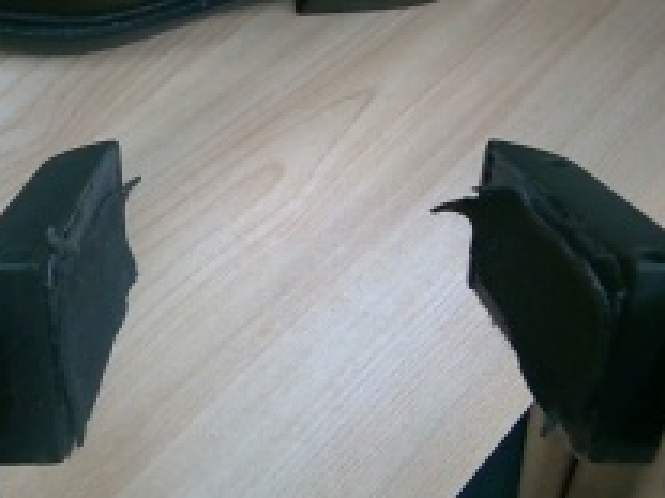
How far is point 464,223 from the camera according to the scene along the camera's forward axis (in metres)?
0.272

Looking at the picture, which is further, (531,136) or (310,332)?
(531,136)

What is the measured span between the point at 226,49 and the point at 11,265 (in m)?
0.188

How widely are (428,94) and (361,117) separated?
31 millimetres

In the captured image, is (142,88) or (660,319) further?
(142,88)

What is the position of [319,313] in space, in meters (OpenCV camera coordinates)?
(-0.005, 0.022, 0.245)

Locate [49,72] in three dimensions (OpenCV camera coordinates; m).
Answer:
(-0.094, -0.059, 0.221)

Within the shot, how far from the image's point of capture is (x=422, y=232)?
265 millimetres

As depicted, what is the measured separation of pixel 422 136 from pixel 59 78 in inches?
5.32

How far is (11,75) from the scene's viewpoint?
0.216 meters

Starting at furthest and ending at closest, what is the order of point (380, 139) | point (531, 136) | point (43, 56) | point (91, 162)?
1. point (531, 136)
2. point (380, 139)
3. point (43, 56)
4. point (91, 162)

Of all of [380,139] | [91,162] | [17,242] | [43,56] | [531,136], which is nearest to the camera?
[17,242]

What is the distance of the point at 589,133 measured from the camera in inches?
11.84

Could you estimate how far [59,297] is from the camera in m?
0.076

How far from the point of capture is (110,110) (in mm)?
227

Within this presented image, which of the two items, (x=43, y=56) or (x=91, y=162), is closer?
(x=91, y=162)

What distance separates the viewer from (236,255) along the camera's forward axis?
23.6 centimetres

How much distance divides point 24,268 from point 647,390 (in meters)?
0.071

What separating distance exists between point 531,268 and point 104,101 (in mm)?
174

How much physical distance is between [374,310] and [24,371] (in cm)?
18.3

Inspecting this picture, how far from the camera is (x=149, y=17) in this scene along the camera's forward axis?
219mm

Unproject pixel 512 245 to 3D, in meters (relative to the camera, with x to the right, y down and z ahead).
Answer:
(0.025, -0.001, 0.102)

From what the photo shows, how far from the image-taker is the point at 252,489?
0.750 feet
